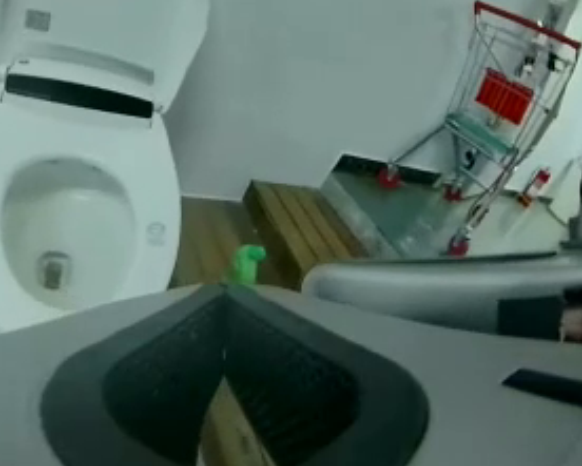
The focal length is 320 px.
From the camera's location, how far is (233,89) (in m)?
0.833

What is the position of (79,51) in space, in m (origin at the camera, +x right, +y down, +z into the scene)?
(-0.415, -0.339, 0.463)

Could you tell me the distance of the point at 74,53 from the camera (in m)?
0.461

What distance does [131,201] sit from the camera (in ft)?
1.635

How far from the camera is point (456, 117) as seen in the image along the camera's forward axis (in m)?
1.387

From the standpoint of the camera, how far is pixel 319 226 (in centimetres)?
115.8

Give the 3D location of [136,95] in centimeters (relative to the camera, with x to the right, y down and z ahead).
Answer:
(-31.1, -26.6, 54.7)

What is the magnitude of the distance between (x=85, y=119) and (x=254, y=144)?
23.84 inches

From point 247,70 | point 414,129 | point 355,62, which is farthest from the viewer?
point 414,129

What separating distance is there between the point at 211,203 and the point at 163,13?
68.6cm

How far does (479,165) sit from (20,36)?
79.13 inches

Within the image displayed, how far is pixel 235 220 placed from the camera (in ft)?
3.631

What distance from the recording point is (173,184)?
54.9 cm

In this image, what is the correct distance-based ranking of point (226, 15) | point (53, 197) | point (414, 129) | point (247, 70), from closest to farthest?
point (53, 197) → point (226, 15) → point (247, 70) → point (414, 129)

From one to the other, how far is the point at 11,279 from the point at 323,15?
0.951 m

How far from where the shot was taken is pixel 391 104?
119.0 centimetres

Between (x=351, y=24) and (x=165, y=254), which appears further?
(x=351, y=24)

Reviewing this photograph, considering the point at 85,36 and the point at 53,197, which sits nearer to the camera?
the point at 85,36

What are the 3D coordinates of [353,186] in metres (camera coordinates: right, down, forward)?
(0.256, -0.182, 1.322)

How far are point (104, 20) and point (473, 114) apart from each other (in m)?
1.516

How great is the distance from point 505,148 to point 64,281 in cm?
157.2

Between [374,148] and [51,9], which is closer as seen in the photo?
[51,9]

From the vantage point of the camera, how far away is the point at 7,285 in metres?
0.298
